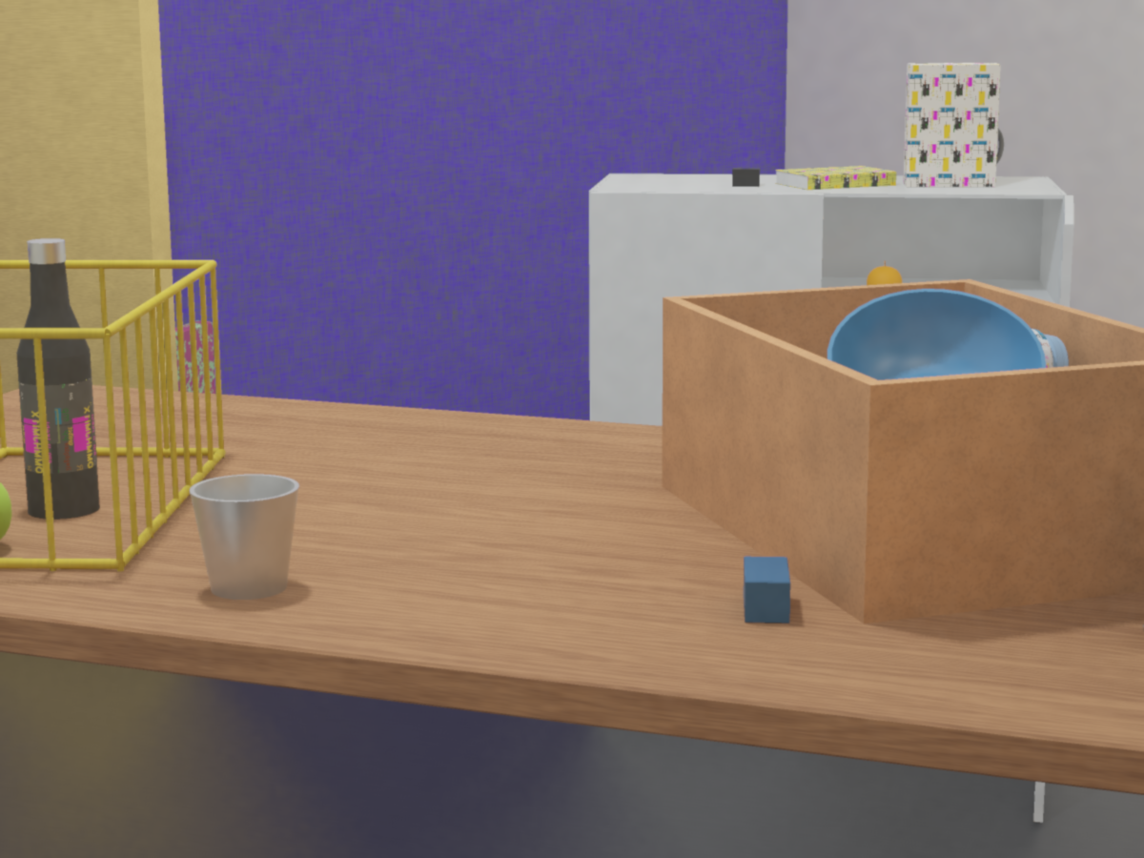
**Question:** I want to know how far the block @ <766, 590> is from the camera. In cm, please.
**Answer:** 135 cm.

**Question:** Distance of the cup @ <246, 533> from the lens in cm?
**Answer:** 140 cm.

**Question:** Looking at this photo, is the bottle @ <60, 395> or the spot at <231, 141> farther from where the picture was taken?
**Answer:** The spot at <231, 141>.

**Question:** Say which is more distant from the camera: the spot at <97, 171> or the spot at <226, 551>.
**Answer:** The spot at <97, 171>.

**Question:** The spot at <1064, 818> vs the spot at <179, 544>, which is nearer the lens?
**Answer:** The spot at <179, 544>.

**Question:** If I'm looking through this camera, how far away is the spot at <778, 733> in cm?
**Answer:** 121 cm.

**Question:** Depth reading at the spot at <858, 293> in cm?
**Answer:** 173 cm.

